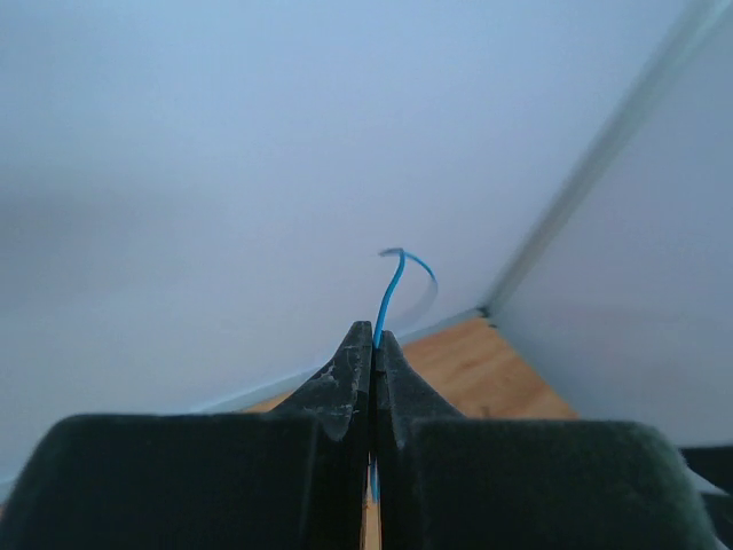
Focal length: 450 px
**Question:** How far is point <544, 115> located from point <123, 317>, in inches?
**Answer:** 23.3 inches

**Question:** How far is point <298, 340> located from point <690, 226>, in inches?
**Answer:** 26.6 inches

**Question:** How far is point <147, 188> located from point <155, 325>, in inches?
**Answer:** 6.5 inches

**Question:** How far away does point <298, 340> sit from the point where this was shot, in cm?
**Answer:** 64.9 centimeters

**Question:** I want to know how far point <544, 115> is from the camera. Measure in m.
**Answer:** 0.633 meters

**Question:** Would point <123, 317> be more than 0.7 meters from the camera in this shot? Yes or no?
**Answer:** no

